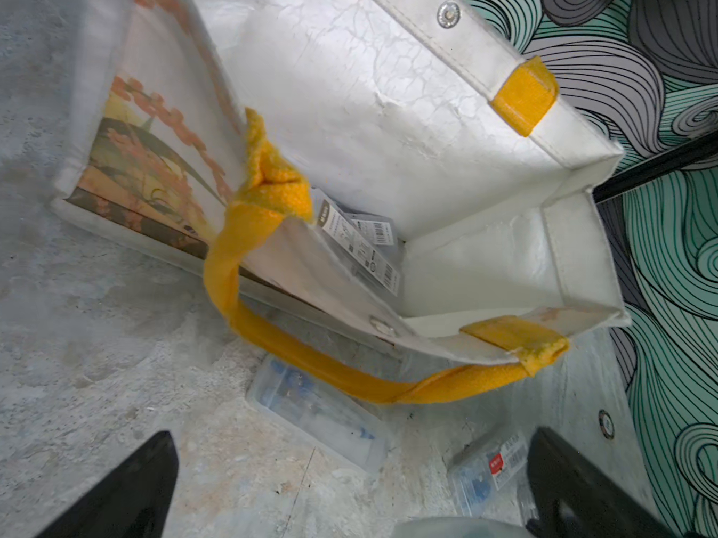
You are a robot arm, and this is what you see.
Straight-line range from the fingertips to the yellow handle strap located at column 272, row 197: 66 mm.
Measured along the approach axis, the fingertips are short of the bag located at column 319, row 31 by 180 mm.
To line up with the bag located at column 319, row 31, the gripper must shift left.
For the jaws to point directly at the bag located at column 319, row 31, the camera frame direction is up.
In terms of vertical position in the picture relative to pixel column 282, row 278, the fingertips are further down.
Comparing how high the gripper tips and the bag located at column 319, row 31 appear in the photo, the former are lower.
